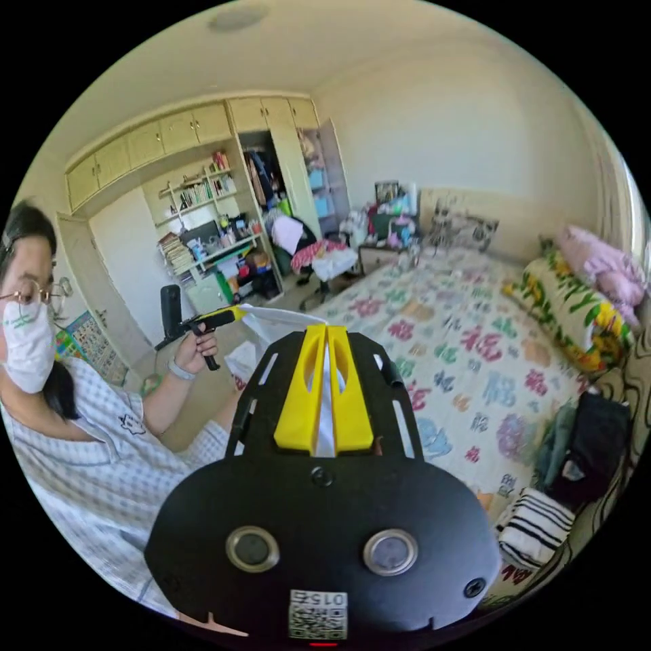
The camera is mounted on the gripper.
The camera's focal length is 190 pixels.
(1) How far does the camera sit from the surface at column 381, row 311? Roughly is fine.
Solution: 100 cm
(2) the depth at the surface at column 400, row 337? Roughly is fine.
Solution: 82 cm
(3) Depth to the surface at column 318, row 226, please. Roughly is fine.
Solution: 245 cm
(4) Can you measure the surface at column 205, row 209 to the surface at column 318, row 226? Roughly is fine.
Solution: 156 cm
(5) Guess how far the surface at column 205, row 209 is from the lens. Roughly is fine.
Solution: 188 cm
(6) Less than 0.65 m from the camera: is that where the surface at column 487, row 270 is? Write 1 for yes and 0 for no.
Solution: 0
